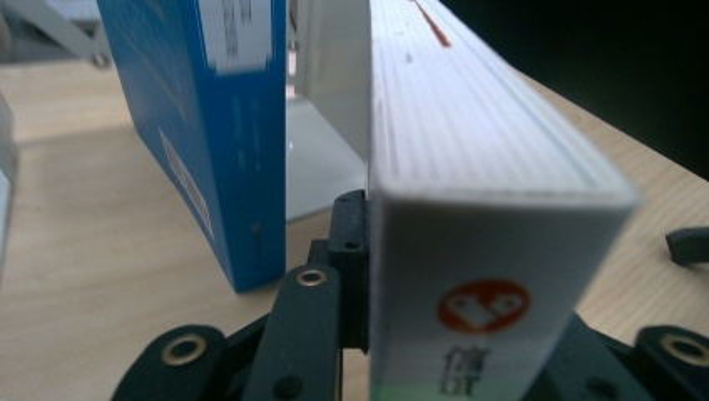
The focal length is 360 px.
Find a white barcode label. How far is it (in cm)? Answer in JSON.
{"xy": [234, 20], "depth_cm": 9.7}
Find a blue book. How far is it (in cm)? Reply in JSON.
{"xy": [198, 49], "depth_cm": 9.8}
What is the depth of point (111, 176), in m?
0.230
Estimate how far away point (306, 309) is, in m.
0.066
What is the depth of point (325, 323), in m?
0.063
